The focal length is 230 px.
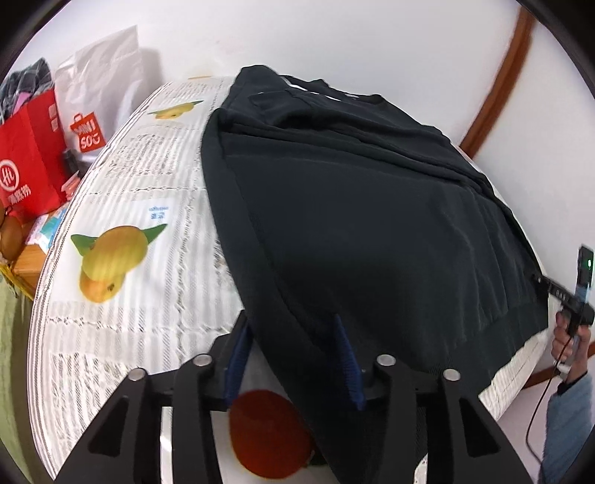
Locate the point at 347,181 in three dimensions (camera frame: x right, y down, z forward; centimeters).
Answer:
(5.2, -7.2, 21.0)

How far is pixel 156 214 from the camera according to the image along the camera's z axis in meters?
0.153

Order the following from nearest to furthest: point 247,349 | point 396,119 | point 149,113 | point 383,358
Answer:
point 383,358
point 247,349
point 149,113
point 396,119

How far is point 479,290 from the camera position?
6.78 inches

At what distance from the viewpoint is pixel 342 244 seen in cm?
16.4

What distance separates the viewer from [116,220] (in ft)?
0.460

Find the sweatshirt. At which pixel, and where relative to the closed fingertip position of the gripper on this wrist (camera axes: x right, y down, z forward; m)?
(372, 208), offset (0.070, -0.077, 0.064)

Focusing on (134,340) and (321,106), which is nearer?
(134,340)

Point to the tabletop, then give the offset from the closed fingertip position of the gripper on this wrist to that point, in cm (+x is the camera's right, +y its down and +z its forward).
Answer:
(149, 185), offset (-12.9, -9.7, 3.7)

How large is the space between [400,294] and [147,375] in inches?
6.25

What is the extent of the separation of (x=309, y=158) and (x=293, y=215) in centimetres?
9.3

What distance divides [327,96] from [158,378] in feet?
1.695

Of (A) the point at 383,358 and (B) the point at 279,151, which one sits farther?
(B) the point at 279,151

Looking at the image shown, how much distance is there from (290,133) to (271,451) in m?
0.292

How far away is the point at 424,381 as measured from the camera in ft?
0.217

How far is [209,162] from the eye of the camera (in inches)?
7.32

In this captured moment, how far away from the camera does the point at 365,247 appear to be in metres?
0.167

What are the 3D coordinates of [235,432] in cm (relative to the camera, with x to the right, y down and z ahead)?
(-3.0, 8.9, 8.6)

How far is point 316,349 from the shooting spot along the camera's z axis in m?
0.113
